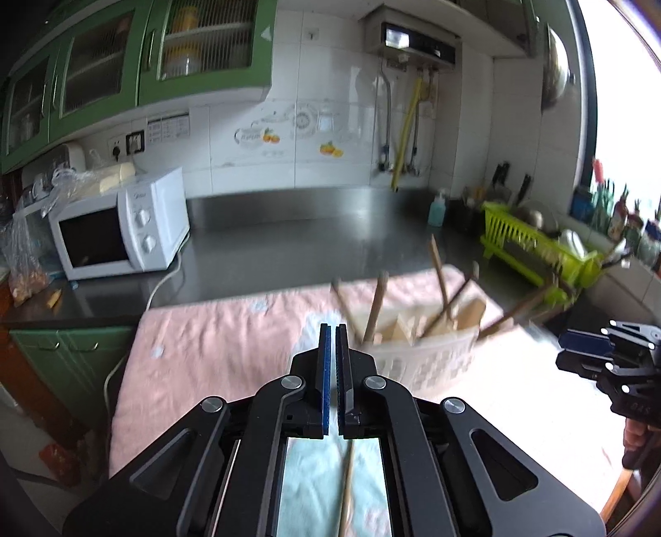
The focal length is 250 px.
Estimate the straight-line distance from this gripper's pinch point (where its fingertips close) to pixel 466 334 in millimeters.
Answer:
194

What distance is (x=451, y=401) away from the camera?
0.216ft

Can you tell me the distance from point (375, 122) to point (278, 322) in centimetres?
89.0

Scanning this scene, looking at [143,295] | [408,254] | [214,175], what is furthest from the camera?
[214,175]

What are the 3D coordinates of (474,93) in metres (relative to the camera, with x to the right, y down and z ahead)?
(0.624, -0.767, 0.804)

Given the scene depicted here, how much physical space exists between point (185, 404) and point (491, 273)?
84.3cm

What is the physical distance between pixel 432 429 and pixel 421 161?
119.5 centimetres

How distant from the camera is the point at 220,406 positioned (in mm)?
63

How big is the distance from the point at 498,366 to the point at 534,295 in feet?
0.611

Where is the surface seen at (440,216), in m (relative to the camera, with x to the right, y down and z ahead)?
(0.464, -0.219, 1.021)

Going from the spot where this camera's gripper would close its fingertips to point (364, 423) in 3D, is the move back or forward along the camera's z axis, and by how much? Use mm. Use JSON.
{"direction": "back", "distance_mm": 63}

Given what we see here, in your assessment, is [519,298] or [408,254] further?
[408,254]

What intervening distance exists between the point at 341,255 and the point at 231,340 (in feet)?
1.378

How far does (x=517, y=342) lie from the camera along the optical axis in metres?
0.410

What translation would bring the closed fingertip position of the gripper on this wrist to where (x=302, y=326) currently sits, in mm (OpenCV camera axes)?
(-56, 74, 322)

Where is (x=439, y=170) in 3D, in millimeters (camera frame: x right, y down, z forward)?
(495, -448, 1052)

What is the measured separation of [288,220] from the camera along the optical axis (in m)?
0.995

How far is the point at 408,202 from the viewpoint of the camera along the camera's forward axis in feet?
3.760

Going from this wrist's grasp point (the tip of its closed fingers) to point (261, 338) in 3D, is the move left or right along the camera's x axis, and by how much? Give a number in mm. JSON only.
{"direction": "left", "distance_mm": 124}

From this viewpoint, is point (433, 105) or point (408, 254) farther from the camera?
point (433, 105)

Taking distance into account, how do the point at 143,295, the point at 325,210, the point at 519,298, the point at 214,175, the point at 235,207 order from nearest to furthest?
the point at 143,295, the point at 519,298, the point at 214,175, the point at 235,207, the point at 325,210

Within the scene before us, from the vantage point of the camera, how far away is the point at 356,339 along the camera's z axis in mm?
241

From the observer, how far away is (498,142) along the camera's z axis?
2.940ft

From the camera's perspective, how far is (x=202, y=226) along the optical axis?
89.8cm

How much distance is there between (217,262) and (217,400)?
2.176 ft

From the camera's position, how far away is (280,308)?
0.496m

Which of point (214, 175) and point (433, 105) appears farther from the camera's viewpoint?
point (433, 105)
